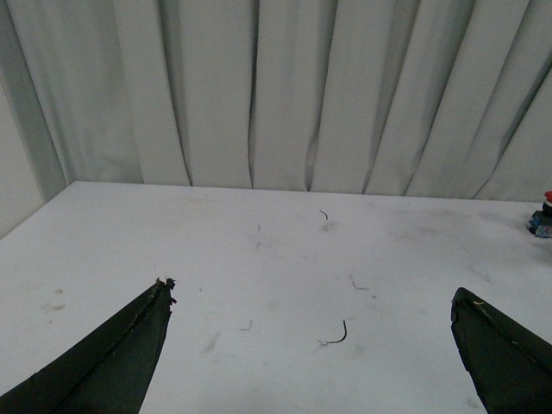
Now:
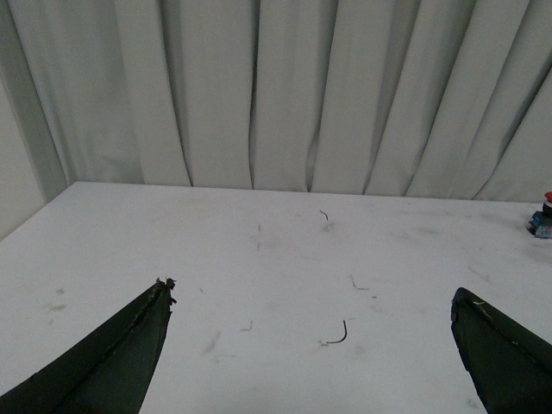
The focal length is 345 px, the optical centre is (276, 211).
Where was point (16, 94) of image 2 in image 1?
[15, 94]
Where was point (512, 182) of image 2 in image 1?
[512, 181]
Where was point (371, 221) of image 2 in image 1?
[371, 220]
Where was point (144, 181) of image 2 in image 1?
[143, 181]
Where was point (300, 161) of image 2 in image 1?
[300, 161]
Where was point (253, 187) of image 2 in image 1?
[252, 187]
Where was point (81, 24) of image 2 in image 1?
[80, 23]
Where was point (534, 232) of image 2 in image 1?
[534, 231]
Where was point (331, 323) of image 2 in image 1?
[331, 323]
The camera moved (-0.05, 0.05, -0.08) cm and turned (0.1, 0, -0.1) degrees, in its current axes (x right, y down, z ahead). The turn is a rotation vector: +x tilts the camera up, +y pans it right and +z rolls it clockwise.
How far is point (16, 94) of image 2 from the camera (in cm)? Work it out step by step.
Match in image 1: (15, 94)
Lens distortion: small
Corrected for the turn = (15, 94) rotated by (-0.1, 0, 0.1) degrees = (15, 94)
Disparity in x = 15 - 16 = -1 px, too small to triangulate
Estimated depth ≈ 55.8 cm
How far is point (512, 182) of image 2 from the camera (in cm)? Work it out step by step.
Match in image 1: (512, 181)
Lens distortion: small
Corrected for the turn = (512, 181) rotated by (-0.1, 0, 0.1) degrees = (512, 182)
Disparity in x = 512 - 512 = 0 px, too small to triangulate
Estimated depth ≈ 67.6 cm
